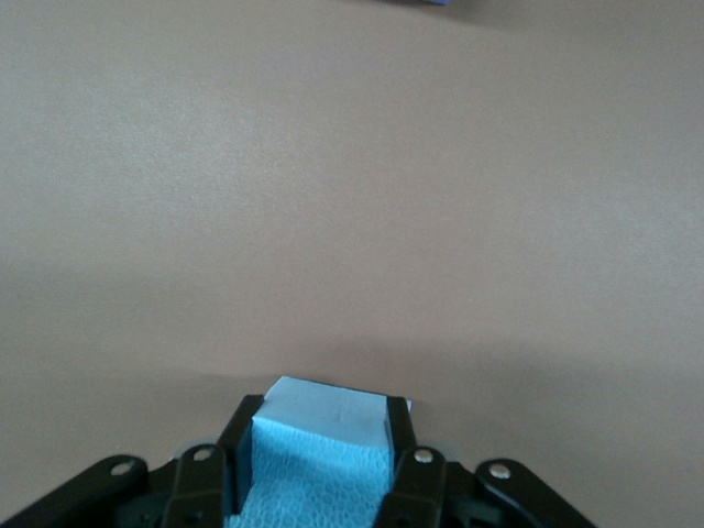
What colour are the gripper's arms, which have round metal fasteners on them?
Black

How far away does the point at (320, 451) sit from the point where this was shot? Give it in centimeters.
The depth is 13.5 cm.

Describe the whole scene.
A gripper reaches in from the bottom edge, with a light blue, pebbly-textured piece between its arms. Beyond it is a mostly empty, plain surface with soft shadows. Only a sliver of something else shows at the top edge.

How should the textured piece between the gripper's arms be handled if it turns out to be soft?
Grip it gently, without crushing it.

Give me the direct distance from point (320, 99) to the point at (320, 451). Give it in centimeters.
Close to 15.3 cm.

